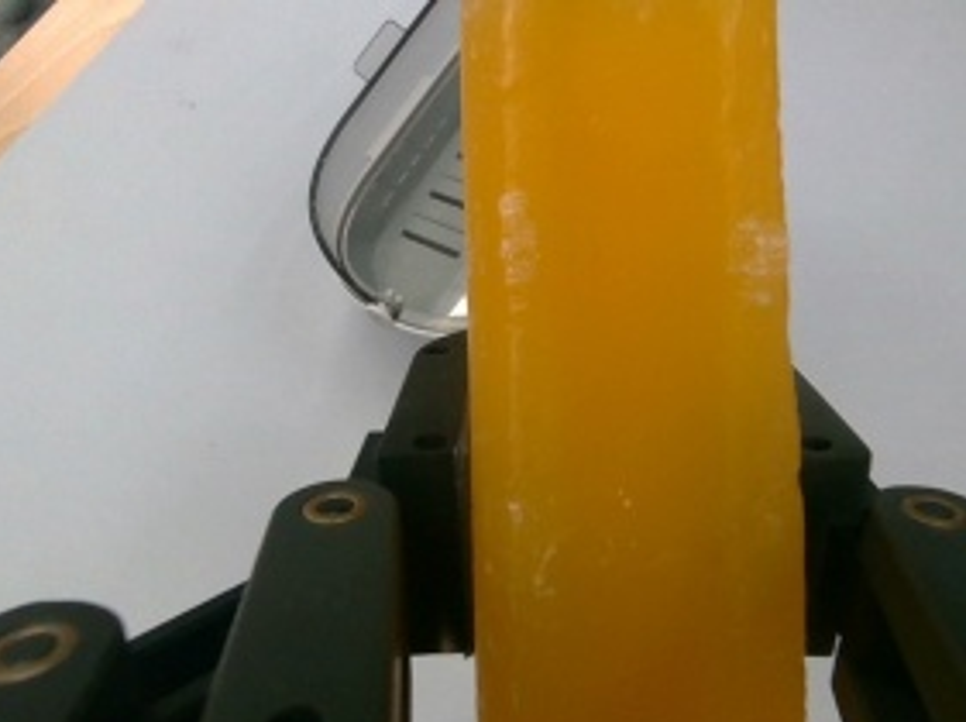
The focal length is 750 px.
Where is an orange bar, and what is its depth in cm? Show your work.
Location: (634, 397)
Endpoints: (469, 416), (795, 408)
Size in the image = sqrt((795 - 469)**2 + (416 - 408)**2) = 326 px
True size ~ 3.4 cm
Distance = focal length * true size / size in the image = 750 * 3.4 / 326 = 7.8 cm
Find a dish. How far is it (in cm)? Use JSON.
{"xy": [390, 208], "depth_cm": 24.3}
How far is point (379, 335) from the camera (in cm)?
26.7
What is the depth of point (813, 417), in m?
0.091
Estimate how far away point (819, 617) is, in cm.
8.5
